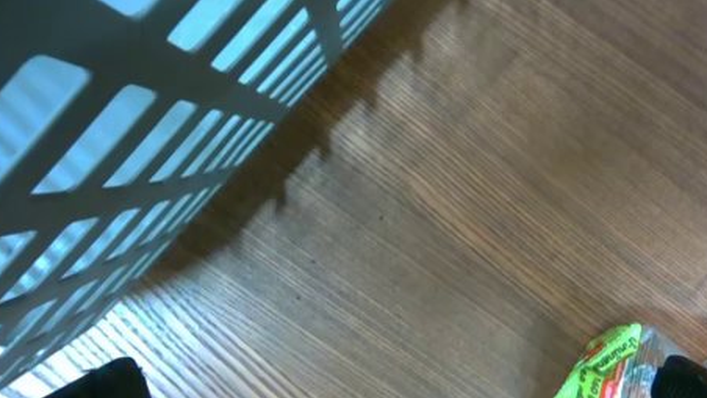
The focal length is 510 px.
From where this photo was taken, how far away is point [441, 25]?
roughly 0.280 m
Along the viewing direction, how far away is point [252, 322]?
roughly 0.294 m
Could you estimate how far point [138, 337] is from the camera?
roughly 0.301 m
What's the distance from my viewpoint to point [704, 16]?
roughly 0.265 m
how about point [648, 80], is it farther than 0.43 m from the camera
no
